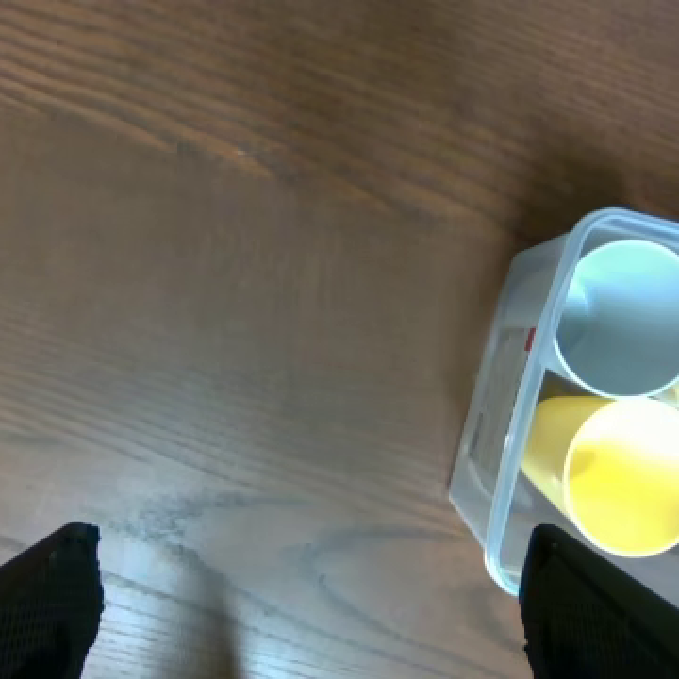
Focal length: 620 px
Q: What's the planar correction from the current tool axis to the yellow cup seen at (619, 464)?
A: right by 16.8 cm / down by 12.9 cm
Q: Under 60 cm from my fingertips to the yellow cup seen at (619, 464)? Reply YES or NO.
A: YES
